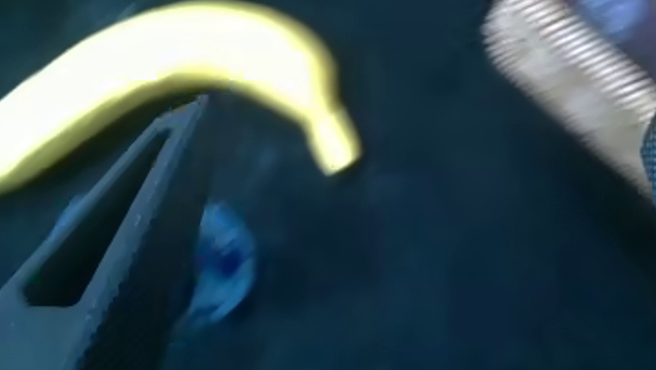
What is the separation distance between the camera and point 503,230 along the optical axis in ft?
0.830

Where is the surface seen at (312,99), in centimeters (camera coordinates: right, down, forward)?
(-0.6, -3.7, 25.7)

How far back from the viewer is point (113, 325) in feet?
0.271

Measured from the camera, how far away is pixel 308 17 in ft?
0.930

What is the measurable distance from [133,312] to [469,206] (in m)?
0.191

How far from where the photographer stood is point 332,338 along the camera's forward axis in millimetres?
263

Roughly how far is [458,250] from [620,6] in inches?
4.67

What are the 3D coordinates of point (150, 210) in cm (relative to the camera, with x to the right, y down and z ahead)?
(-2.8, 0.4, 9.7)

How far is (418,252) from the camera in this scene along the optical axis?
260mm

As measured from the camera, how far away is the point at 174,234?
10.4cm

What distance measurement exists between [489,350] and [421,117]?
105 mm

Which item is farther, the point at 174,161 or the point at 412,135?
the point at 412,135

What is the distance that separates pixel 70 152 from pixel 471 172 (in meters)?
0.192

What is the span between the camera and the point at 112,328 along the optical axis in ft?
0.269

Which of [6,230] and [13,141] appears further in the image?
[6,230]

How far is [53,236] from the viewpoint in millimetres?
93

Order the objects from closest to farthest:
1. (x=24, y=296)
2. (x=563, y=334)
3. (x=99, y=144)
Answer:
(x=24, y=296) < (x=563, y=334) < (x=99, y=144)

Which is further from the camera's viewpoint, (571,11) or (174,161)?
(571,11)

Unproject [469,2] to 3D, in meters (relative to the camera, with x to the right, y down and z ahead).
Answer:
(0.066, -0.085, 0.268)

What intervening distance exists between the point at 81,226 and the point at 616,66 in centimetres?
16.8

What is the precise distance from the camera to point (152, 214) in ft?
0.316

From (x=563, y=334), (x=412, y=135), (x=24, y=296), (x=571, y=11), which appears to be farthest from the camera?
(x=412, y=135)

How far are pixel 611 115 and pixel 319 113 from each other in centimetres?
11.9
